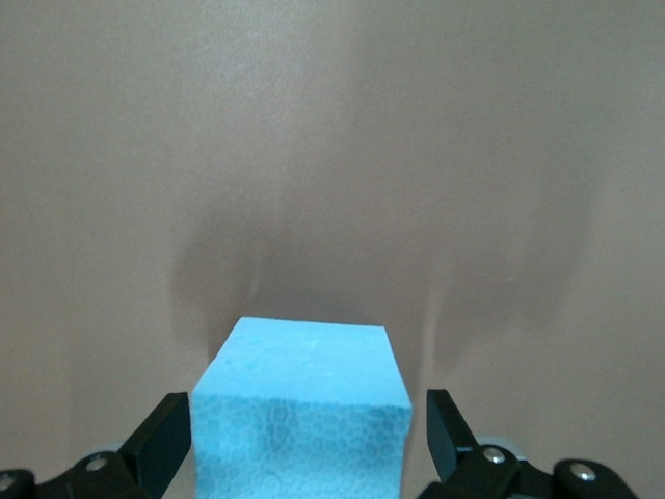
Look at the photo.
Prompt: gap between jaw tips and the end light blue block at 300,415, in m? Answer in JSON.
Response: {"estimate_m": 0.060}

